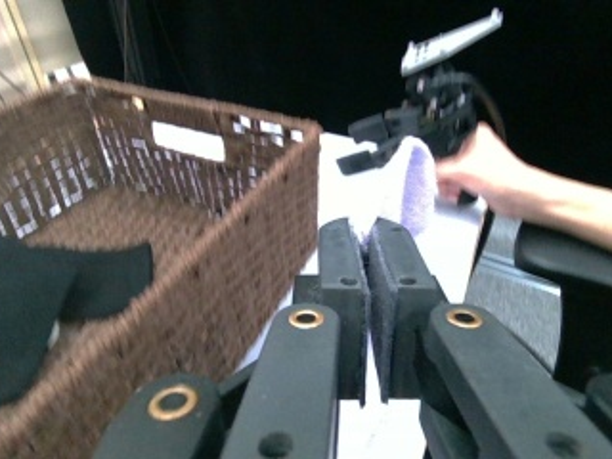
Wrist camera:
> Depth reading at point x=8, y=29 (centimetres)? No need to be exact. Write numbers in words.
one hundred thirty-four centimetres
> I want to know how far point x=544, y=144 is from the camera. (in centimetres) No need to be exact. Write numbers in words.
one hundred six centimetres
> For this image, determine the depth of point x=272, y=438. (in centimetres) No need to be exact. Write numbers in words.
five centimetres
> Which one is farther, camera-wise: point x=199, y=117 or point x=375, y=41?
point x=375, y=41
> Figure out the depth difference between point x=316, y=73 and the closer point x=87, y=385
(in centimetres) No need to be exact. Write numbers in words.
one hundred seventeen centimetres
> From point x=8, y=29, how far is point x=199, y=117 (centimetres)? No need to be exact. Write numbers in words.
one hundred forty-one centimetres
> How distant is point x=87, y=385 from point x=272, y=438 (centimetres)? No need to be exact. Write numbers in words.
fifteen centimetres
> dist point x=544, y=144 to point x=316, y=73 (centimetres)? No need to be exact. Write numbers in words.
seventy centimetres
